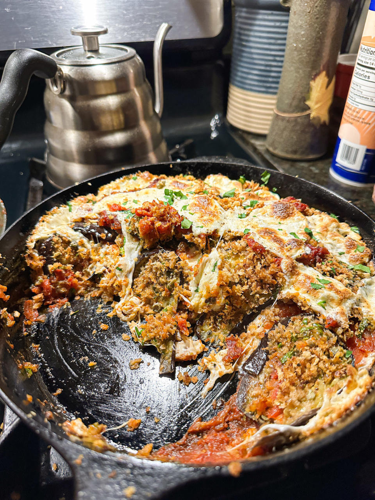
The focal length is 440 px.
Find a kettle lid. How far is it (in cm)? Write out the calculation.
Pixel: (92, 49)
Edges: (51, 55), (133, 49)
Apparent size = sqrt((133 - 51)^2 + (55 - 49)^2) = 82 px
Actual size: about 8.6 cm
Depth = focal length * actual size / apparent size = 440 * 8.6 / 82 = 46.1 cm
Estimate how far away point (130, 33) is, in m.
0.546
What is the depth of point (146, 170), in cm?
46.1
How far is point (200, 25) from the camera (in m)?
0.566
